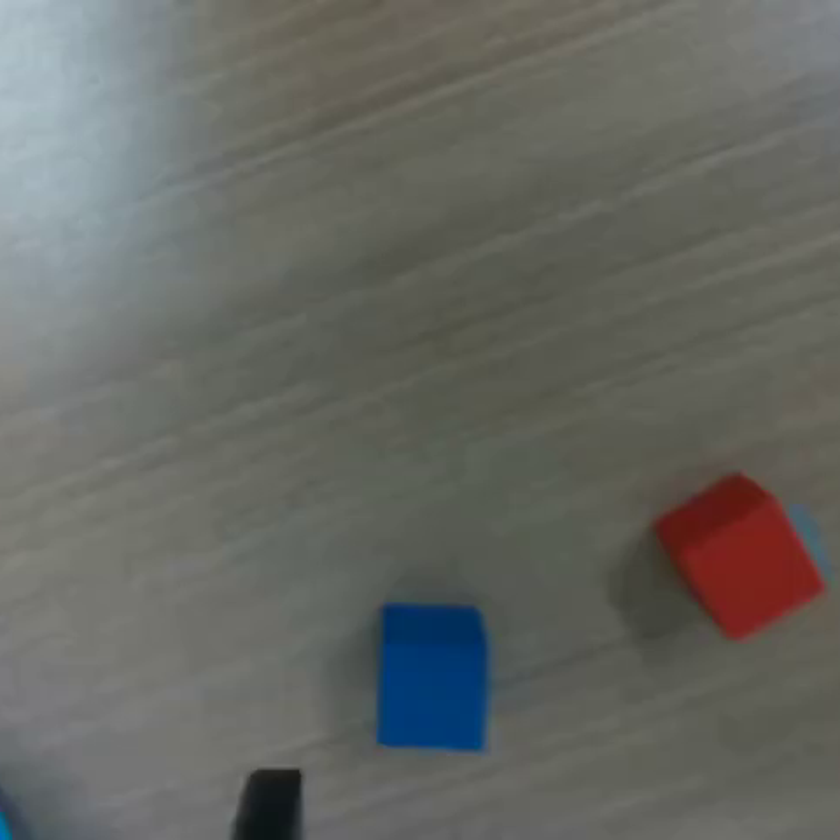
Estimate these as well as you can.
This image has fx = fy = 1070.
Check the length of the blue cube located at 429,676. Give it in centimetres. Roughly 3.5 cm at its longest.
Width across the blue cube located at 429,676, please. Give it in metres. roughly 0.025 m
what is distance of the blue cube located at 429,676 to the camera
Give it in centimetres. The camera is 24.6 cm from the blue cube located at 429,676.
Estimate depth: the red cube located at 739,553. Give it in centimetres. Somewhere near 24.4 cm.
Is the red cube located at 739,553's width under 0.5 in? nope
